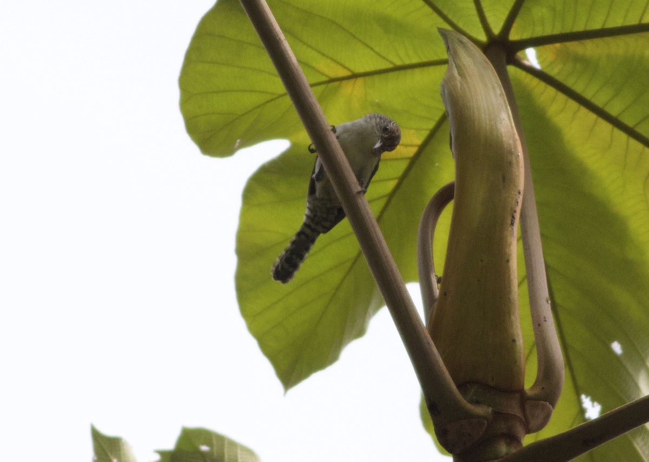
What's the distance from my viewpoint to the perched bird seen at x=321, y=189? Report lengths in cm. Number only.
48.3
